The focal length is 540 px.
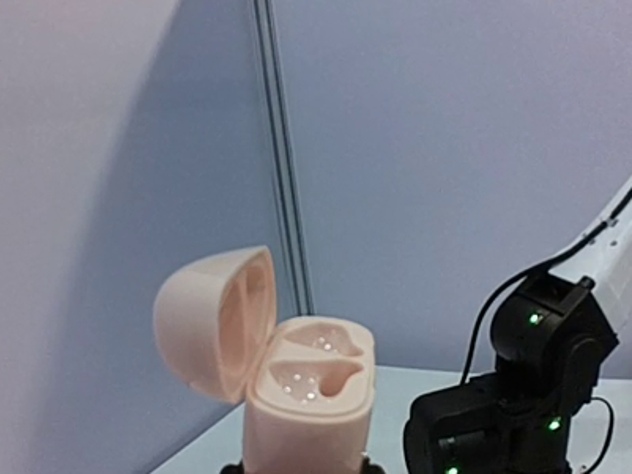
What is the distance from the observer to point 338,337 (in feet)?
0.324

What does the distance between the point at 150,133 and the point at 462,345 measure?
616 mm

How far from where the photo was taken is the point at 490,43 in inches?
29.81

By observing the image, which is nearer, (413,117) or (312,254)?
(413,117)

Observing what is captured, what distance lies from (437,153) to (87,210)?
53.7cm

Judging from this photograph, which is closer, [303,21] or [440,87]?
[440,87]

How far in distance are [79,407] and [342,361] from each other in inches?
23.51

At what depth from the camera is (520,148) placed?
0.777 metres

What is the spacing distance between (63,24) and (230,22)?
0.354m

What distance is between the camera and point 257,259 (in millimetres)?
99

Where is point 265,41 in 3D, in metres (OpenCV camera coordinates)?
(-0.090, -0.352, 0.925)

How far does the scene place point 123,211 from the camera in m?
0.656

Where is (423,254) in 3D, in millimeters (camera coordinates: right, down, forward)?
(181, 30, 899)

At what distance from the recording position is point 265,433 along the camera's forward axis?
79mm

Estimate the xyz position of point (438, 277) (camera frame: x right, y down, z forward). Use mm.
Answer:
(208, 70, 893)

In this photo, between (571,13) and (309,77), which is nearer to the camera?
(571,13)

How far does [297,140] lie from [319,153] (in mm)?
50

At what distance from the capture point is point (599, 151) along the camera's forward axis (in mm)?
719

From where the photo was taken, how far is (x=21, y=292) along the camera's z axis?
0.521 meters

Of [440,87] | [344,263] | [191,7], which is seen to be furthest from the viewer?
[344,263]

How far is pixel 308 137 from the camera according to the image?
0.951 meters

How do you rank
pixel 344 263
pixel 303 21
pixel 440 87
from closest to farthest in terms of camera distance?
pixel 440 87 < pixel 303 21 < pixel 344 263

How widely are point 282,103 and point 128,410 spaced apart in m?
0.590
